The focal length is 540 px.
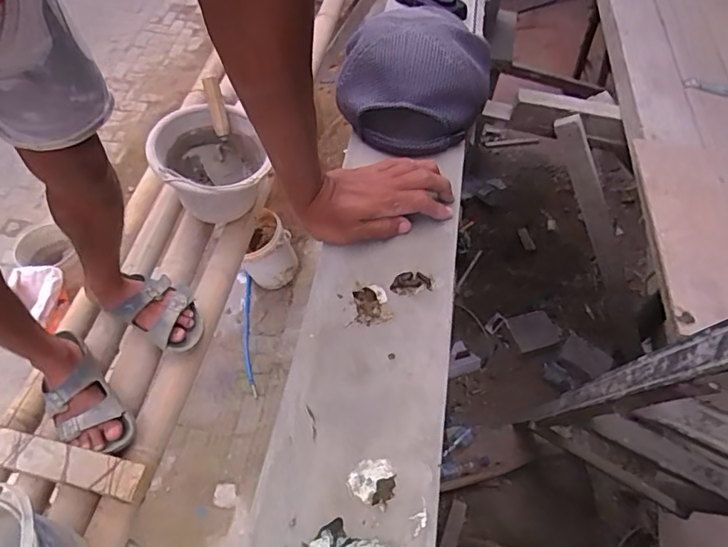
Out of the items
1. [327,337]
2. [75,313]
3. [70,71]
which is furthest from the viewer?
[75,313]

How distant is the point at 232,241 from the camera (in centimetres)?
109.4

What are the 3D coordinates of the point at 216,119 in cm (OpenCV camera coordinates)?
(-29.9, -31.0, 108.3)

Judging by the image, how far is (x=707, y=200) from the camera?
3.221 ft

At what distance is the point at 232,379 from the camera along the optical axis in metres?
2.36

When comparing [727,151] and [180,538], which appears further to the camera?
[180,538]

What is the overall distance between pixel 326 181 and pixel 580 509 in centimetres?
175.9

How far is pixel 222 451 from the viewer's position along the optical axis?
7.260ft

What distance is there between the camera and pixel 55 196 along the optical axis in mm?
701

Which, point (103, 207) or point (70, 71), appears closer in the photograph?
point (70, 71)

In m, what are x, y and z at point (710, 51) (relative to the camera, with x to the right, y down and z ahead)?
(0.773, -0.494, 1.246)

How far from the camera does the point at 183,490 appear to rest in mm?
2192

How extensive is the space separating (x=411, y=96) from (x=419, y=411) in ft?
1.06

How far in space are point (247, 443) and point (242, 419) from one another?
111 millimetres

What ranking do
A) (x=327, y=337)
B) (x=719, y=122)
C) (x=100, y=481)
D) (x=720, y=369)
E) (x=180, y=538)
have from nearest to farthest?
1. (x=327, y=337)
2. (x=720, y=369)
3. (x=100, y=481)
4. (x=719, y=122)
5. (x=180, y=538)

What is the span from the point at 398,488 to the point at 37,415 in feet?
2.56

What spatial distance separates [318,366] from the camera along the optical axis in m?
0.45

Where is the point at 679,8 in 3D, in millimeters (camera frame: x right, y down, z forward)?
(770, -645, 1361)

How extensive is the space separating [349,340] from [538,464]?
1692mm

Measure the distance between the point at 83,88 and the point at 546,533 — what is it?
1821 mm

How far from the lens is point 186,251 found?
1070mm

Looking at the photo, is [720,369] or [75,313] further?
[75,313]

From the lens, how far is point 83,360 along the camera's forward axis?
0.90 meters
